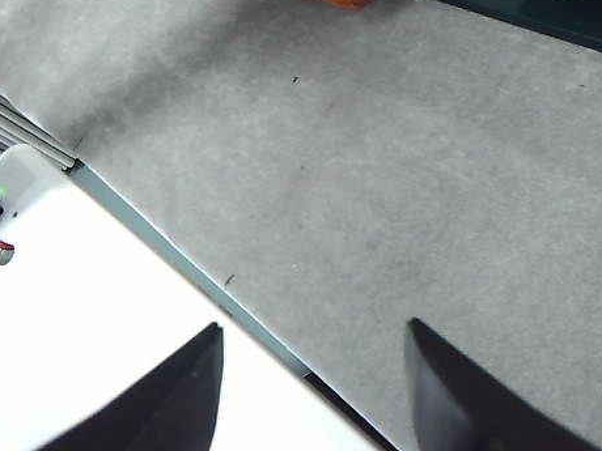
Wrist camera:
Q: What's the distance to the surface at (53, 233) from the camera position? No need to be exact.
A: In camera coordinates, the surface at (53, 233) has a depth of 494 millimetres.
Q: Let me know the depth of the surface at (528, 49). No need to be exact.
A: The camera is separated from the surface at (528, 49) by 360 millimetres.
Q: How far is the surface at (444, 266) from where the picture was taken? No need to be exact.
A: The surface at (444, 266) appears at a camera distance of 336 millimetres.
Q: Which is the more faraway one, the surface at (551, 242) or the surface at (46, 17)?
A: In terms of distance to the camera, between the surface at (551, 242) and the surface at (46, 17) the larger belongs to the surface at (46, 17).
